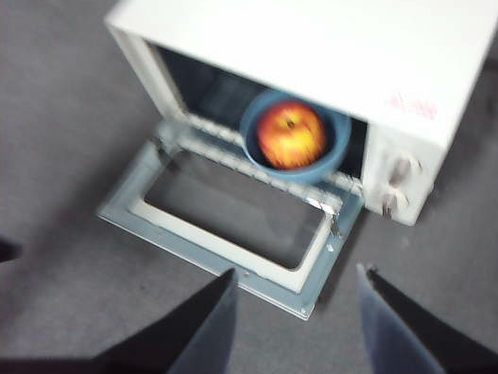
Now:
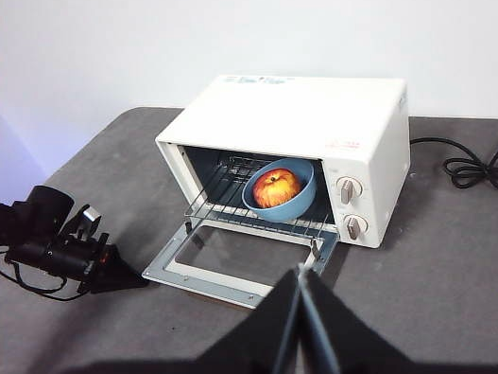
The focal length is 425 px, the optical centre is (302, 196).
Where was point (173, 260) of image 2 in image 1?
[142, 200]
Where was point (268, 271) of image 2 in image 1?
[266, 229]
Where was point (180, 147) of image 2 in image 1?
[151, 47]
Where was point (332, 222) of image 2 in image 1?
[357, 180]
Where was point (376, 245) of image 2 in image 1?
[411, 224]
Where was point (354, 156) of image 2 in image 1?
[427, 133]
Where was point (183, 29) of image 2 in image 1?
out of view
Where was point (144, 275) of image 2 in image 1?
[103, 216]
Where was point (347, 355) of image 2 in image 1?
on the gripper
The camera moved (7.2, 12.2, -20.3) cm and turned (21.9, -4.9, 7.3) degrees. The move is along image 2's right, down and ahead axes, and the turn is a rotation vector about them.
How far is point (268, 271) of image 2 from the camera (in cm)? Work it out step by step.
Same point in image 1: (266, 229)
Lens distortion: small
Without the rotation = (266, 229) rotated by (-21.9, 4.9, -7.3) degrees = (317, 408)
Parallax in y = 408 - 271 = 137 px
Pixels from centre = 408 - 196 = 212 px
Depth = (focal length * move down - pixels from centre * move ahead) / parallax = (425 * 12.2 - 212 * (-20.3)) / 137 = (5185 - (-4303.6)) / 137 = 9488.6 / 137 = 69.3 cm
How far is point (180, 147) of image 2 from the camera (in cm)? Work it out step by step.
Same point in image 1: (151, 47)
Lens distortion: small
Without the rotation = (151, 47) rotated by (-21.9, 4.9, -7.3) degrees = (191, 233)
Parallax in y = 233 - 147 = 86 px
Pixels from centre = 233 - 196 = 37 px
Depth = (focal length * move down - pixels from centre * move ahead) / parallax = (425 * 12.2 - 37 * (-20.3)) / 86 = (5185 - (-751.1)) / 86 = 5936.1 / 86 = 69.0 cm
